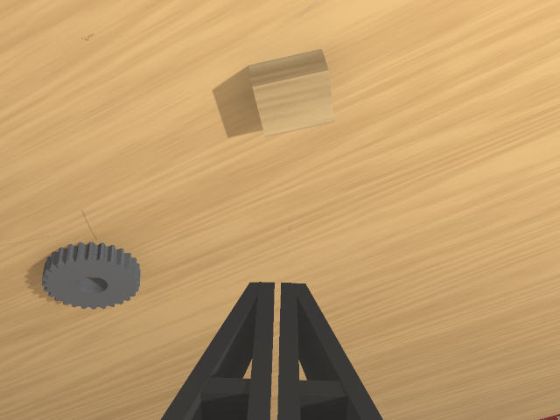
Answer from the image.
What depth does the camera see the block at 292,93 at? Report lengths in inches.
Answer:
6.8 inches
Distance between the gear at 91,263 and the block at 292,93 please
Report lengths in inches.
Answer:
4.7 inches
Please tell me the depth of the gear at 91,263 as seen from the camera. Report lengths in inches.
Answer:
9.1 inches
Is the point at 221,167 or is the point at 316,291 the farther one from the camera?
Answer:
The point at 316,291
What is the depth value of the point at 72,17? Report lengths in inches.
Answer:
6.1 inches
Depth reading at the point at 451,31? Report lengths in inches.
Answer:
7.0 inches
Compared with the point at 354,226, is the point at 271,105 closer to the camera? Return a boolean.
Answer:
True
